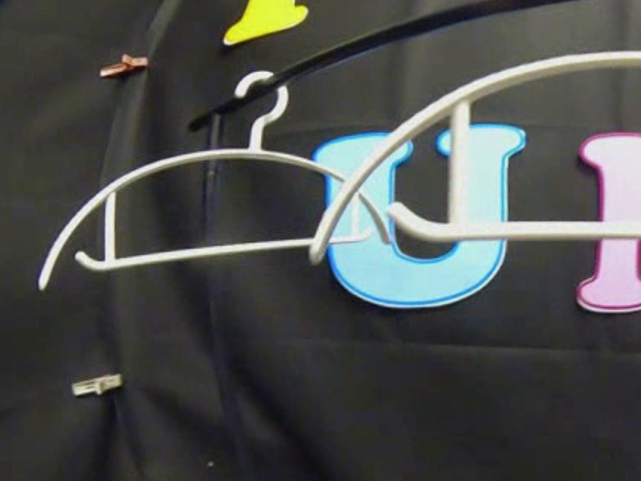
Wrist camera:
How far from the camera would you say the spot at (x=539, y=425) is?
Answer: 0.608 m
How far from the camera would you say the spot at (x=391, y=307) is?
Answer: 0.718 m
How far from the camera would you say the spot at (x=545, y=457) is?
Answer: 0.602 m
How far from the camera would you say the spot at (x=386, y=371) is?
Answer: 0.719 m
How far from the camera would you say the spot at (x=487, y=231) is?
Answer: 0.183 m
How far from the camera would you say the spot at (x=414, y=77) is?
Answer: 0.759 m
